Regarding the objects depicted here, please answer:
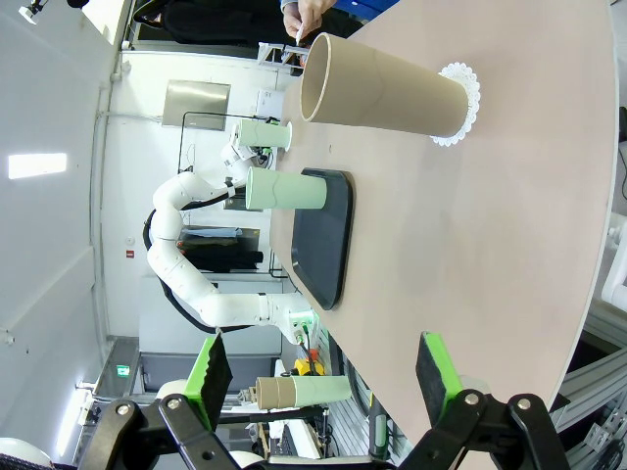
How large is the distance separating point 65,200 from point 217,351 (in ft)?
12.164

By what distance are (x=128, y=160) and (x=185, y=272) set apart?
354.3 centimetres

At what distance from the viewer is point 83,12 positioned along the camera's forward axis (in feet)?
7.543

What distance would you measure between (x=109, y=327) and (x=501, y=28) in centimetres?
511.5

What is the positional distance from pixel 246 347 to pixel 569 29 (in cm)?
498.7

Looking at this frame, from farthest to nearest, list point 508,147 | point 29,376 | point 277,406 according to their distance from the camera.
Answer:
point 29,376 > point 277,406 > point 508,147

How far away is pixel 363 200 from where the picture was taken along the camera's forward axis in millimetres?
563

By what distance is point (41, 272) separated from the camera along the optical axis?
2444mm

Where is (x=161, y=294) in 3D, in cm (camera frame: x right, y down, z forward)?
(-202.7, 64.3, 425.0)

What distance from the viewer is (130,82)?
12.085ft

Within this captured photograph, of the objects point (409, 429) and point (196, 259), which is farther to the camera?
point (196, 259)

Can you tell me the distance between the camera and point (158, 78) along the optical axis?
3.792m

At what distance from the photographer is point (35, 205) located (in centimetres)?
227.9

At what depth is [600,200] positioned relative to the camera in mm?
191

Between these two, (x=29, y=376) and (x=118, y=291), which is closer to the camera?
(x=29, y=376)

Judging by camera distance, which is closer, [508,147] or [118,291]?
[508,147]

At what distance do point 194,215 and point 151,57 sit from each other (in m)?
2.156

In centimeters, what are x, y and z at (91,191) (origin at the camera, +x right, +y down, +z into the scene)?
(-264.0, -61.7, 352.6)

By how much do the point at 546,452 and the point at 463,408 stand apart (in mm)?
28

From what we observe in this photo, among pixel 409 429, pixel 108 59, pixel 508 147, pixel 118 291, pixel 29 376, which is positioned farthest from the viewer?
pixel 118 291

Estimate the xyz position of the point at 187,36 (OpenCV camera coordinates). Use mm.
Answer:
(-934, -1483, 2119)

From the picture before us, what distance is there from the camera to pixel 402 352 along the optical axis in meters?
0.432

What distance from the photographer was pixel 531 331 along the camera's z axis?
24.7cm
